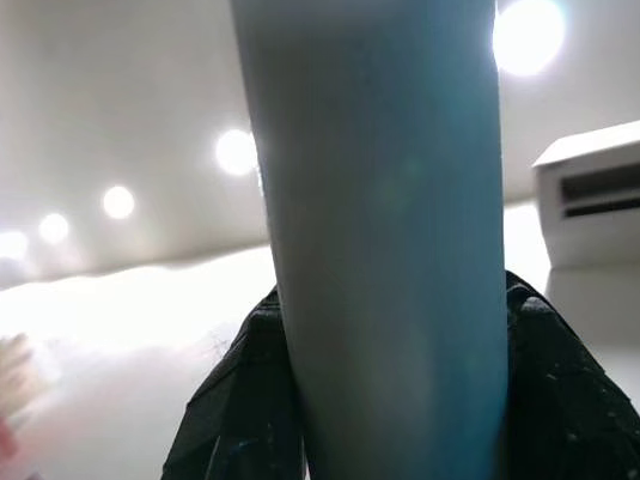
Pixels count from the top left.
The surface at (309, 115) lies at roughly 5.6 cm from the camera.
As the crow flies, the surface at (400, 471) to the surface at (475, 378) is 1.6 cm.
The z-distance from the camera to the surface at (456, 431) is 6.1 cm.
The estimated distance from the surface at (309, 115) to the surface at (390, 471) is 4.7 cm.
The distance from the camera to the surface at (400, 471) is 6.2 cm.
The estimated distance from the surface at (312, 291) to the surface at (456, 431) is 2.6 cm.
